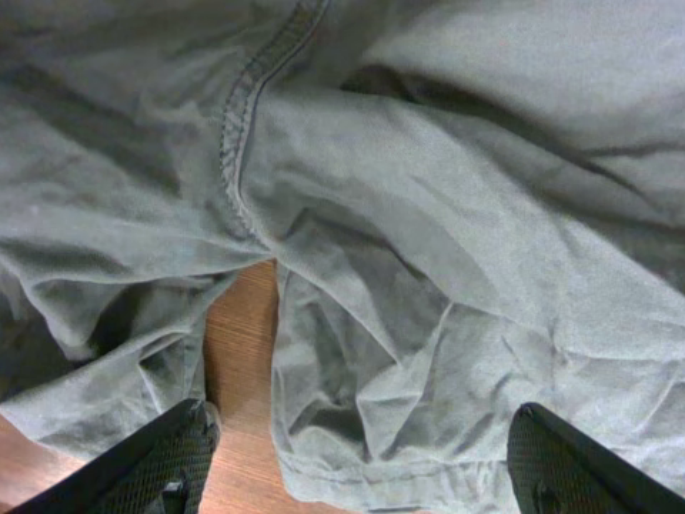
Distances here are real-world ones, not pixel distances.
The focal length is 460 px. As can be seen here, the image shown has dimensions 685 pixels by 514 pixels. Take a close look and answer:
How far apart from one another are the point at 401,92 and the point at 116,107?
117 millimetres

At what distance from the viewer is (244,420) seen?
274mm

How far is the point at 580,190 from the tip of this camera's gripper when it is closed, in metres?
0.13

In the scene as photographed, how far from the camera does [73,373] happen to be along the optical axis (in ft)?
0.73

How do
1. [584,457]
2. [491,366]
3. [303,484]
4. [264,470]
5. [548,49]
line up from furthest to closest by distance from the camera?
[264,470], [303,484], [491,366], [548,49], [584,457]

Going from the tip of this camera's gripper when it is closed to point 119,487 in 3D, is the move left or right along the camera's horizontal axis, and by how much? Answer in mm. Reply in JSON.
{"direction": "left", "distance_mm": 33}

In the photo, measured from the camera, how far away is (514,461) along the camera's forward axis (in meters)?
0.09

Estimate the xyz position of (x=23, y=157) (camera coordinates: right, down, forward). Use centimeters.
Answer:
(-12.8, -4.0, 19.0)

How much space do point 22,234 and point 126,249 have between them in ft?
0.14

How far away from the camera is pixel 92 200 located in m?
0.19

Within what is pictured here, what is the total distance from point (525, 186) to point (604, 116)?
0.04m

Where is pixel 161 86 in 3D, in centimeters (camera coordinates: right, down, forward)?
(-7.1, -6.8, 18.5)

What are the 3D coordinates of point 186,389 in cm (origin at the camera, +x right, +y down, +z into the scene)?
(-7.8, 6.6, 23.4)

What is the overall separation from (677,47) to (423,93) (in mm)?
90

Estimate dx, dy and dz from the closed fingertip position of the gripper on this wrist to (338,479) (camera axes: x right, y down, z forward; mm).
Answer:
(-5, 81, 145)

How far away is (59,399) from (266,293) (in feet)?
0.36

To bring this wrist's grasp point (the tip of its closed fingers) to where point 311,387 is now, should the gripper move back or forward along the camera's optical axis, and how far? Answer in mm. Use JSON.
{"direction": "forward", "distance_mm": 129}

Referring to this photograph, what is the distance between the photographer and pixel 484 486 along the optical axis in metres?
0.23

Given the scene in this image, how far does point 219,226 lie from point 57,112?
79 millimetres

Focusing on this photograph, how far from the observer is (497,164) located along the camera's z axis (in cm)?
17.5

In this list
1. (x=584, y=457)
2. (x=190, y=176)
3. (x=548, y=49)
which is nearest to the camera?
(x=584, y=457)

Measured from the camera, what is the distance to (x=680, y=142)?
0.17 meters

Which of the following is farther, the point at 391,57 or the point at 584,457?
the point at 391,57

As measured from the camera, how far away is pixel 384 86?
7.35 inches

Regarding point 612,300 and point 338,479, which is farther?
point 338,479

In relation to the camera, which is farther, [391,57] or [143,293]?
[143,293]

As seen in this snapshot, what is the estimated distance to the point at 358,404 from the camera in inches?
8.74
